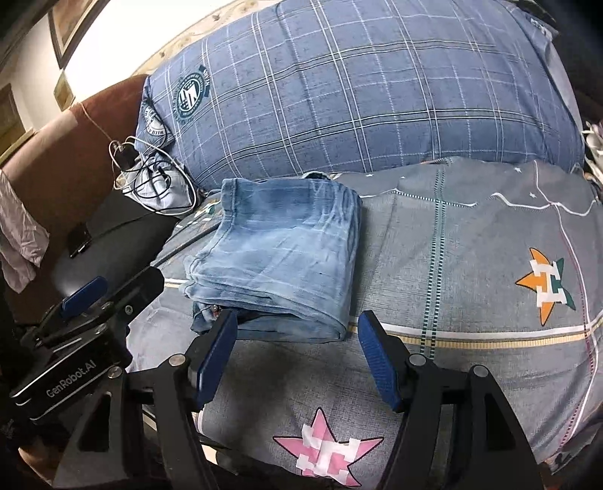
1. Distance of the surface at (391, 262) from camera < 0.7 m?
yes
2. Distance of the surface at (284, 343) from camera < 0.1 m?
no
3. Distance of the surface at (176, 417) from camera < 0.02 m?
no
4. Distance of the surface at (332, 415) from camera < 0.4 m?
yes
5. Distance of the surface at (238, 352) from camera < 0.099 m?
no
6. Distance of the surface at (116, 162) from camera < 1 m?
yes
